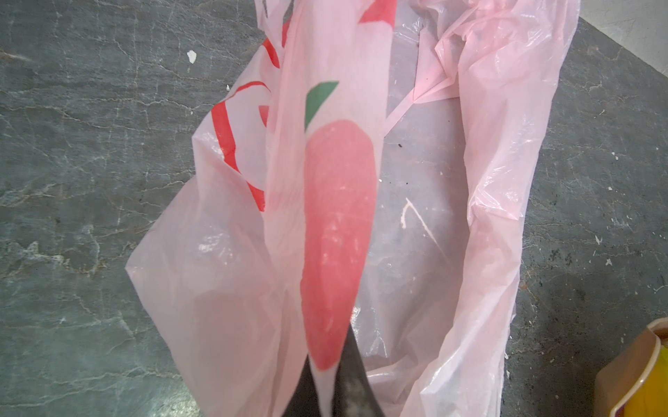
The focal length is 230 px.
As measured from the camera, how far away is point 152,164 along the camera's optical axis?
0.155 meters

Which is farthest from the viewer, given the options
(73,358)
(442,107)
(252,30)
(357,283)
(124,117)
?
(442,107)

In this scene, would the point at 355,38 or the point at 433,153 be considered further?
the point at 433,153

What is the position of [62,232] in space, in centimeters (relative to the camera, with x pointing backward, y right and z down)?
(-13.5, -15.7, 1.8)

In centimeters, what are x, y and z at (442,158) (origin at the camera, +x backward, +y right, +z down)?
(-22.2, 10.4, -3.6)

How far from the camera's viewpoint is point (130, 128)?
0.511 feet

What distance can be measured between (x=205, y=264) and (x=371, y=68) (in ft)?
0.452

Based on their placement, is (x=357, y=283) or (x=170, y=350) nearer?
(x=357, y=283)

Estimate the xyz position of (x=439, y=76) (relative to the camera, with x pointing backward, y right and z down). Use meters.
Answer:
(-0.237, 0.108, -0.117)

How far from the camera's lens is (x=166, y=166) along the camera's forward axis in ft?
0.514

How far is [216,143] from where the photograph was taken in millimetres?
160

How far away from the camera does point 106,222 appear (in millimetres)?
141

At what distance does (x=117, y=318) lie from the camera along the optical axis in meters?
0.133

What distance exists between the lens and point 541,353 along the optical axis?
20.7cm

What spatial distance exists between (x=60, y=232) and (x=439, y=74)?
317 millimetres

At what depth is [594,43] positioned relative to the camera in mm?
353

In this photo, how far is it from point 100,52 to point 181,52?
1.95 inches

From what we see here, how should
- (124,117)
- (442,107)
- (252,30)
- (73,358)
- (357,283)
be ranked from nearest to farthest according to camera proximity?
(357,283) → (73,358) → (124,117) → (252,30) → (442,107)

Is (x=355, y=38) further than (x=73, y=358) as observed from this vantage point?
No

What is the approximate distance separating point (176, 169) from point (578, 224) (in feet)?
1.286

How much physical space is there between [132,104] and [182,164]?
5.2 centimetres

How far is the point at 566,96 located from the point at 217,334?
453mm

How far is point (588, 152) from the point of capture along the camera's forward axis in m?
0.290
